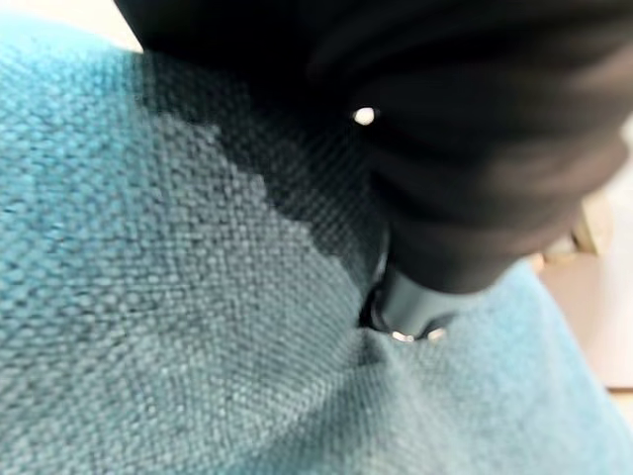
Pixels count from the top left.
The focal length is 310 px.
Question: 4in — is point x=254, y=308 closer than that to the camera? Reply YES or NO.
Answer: YES.

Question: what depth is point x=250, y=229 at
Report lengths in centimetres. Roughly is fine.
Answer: 8cm.

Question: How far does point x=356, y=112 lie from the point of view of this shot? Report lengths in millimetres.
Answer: 73mm.

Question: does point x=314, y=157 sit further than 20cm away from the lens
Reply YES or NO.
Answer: NO.

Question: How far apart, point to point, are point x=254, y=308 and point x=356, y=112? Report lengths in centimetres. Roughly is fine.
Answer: 5cm.

